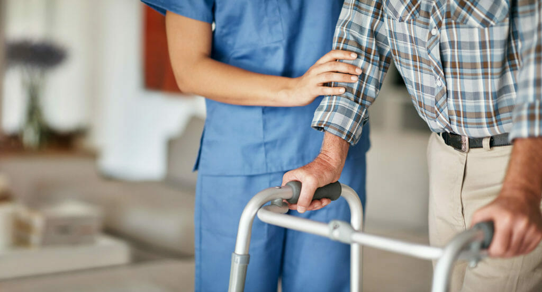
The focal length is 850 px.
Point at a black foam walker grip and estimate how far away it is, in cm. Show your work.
Position in the image: (319, 193)
Endpoints: (293, 192), (340, 191)
Span in pixels = √((340 − 293)² + (192 − 191)²) = 47 px
True span ≈ 10.5 cm
Depth = focal length × true span ÷ span in pixels = 850 × 10.5 ÷ 47 = 189.9 cm
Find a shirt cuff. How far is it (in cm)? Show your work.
Position in the image: (341, 117)
Endpoints: (316, 109), (364, 124)
Span in pixels = √((364 − 316)² + (124 − 109)²) = 50 px
True span ≈ 12.3 cm
Depth = focal length × true span ÷ span in pixels = 850 × 12.3 ÷ 50 = 209.1 cm
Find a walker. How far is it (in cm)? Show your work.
Position in the image: (349, 235)
Endpoints: (239, 222), (486, 253)
Span in pixels = √((486 − 239)² + (253 − 222)²) = 249 px
True span ≈ 51.1 cm
Depth = focal length × true span ÷ span in pixels = 850 × 51.1 ÷ 249 = 174.4 cm
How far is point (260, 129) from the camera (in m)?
2.264
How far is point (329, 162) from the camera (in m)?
2.022
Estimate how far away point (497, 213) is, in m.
1.592
